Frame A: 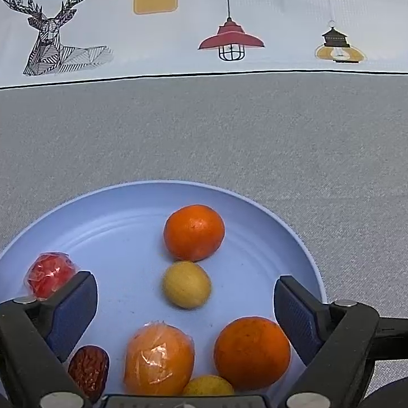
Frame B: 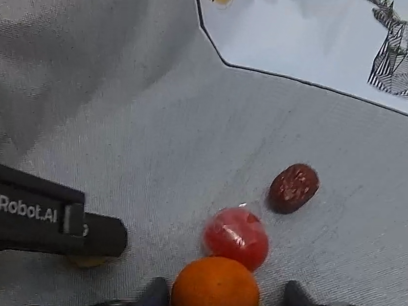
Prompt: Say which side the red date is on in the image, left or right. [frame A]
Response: left

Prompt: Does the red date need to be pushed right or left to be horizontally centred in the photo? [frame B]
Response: left

